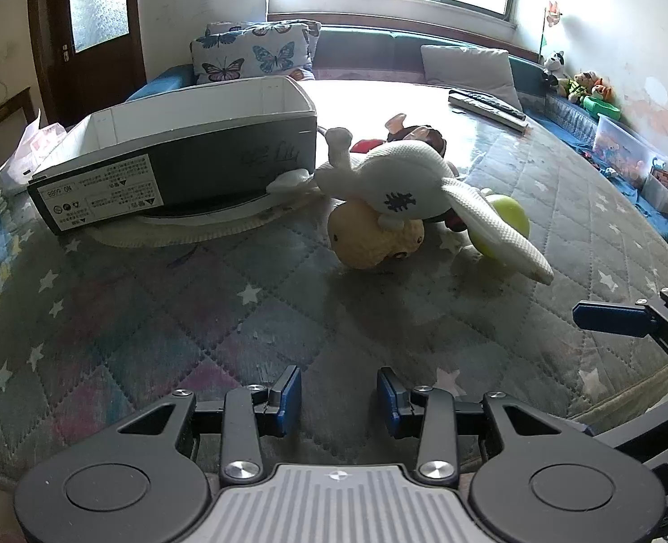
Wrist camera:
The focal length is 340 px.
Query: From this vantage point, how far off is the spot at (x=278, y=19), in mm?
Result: 1652
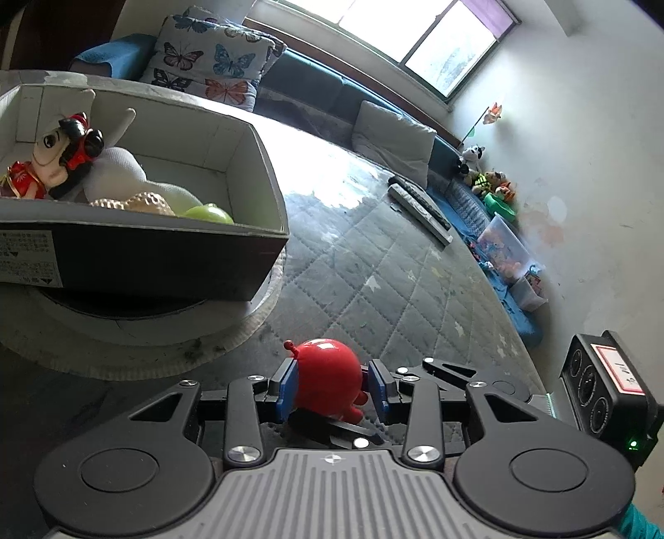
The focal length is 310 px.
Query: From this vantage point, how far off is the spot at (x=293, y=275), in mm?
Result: 282
